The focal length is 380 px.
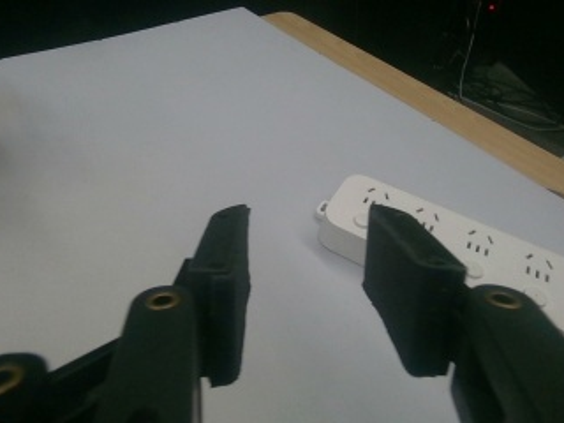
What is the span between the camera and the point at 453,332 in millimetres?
74

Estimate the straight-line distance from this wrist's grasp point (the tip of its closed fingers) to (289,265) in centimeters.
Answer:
19.1

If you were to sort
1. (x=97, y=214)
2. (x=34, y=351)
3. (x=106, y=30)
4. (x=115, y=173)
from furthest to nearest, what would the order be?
(x=106, y=30)
(x=115, y=173)
(x=97, y=214)
(x=34, y=351)

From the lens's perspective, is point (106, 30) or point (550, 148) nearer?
point (106, 30)

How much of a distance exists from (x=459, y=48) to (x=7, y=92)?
1.872 m

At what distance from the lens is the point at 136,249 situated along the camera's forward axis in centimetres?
29.6

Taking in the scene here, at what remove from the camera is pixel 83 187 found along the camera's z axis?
1.099 feet

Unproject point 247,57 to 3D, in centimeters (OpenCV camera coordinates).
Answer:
(-4.8, -21.3, 52.7)

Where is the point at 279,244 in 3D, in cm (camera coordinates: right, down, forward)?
(-0.2, 2.7, 31.4)

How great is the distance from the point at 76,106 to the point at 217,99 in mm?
158

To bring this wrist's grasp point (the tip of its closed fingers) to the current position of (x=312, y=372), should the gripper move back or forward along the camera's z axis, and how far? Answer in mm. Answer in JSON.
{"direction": "forward", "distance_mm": 134}

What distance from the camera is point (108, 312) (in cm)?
25.8

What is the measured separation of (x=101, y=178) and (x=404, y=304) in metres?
0.331

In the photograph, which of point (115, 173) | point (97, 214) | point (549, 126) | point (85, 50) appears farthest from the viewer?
point (549, 126)

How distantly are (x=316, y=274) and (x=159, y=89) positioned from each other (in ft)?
1.005

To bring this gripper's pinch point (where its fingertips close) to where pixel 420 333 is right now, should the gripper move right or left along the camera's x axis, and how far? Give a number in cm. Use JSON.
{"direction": "right", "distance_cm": 2.3}

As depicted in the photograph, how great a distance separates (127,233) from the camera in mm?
306

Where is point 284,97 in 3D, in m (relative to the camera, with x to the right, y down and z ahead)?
(0.003, -0.138, 0.465)

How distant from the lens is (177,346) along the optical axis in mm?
55

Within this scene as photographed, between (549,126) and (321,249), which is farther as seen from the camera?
(549,126)

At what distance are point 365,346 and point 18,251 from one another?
26.6cm

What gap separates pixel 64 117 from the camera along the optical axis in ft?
1.317

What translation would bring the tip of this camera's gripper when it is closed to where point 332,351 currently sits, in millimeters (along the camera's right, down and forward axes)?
(29, 87, 144)

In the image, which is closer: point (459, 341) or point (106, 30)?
point (459, 341)

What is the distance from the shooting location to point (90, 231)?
303 mm

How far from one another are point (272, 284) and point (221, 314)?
0.220 meters

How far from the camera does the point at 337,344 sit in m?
0.261
